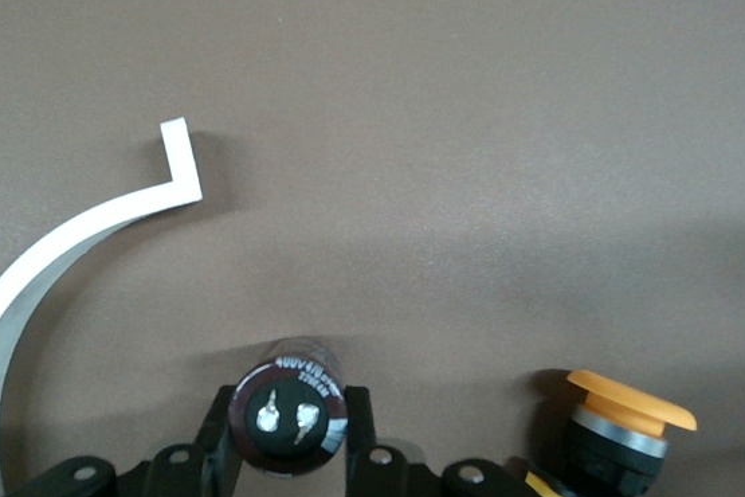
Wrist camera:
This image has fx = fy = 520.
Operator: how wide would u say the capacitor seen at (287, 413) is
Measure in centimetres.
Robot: A grasp on the capacitor seen at (287, 413) requires a jaw opening of about 2.9 centimetres.
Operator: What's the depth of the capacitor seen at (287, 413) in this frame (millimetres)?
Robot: The estimated depth of the capacitor seen at (287, 413) from the camera is 126 millimetres.
